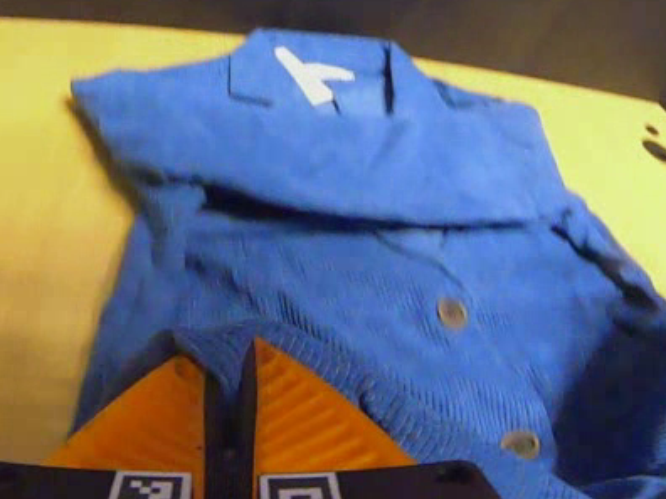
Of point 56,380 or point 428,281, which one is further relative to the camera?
point 428,281

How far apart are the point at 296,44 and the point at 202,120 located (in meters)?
0.20

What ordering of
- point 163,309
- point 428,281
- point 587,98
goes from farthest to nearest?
point 587,98, point 428,281, point 163,309

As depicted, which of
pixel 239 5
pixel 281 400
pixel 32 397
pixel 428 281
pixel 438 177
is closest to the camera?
pixel 281 400

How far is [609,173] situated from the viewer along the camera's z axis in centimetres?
53.4

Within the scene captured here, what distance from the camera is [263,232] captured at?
33.6cm

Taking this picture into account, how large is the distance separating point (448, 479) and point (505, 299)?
282 mm

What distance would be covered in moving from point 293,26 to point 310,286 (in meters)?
0.35

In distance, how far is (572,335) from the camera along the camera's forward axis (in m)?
0.34

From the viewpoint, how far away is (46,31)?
0.45 metres

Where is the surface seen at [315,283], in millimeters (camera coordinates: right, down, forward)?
(-10, 23, 321)

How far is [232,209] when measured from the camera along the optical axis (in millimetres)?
339

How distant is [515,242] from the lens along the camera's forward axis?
0.40 metres

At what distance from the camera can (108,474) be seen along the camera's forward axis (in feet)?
0.26

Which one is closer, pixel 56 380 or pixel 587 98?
pixel 56 380

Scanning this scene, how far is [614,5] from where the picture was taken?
533 millimetres

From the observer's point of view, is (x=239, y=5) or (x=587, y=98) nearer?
(x=239, y=5)

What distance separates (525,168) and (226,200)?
26.2 cm

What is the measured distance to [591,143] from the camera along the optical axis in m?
0.57

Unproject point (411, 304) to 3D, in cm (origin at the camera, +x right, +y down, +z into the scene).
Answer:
(4.8, 3.9, 32.7)

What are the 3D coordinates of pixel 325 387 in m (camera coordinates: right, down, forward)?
(-0.001, 0.038, 0.128)

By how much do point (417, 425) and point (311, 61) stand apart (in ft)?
1.45

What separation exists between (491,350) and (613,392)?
0.10 meters
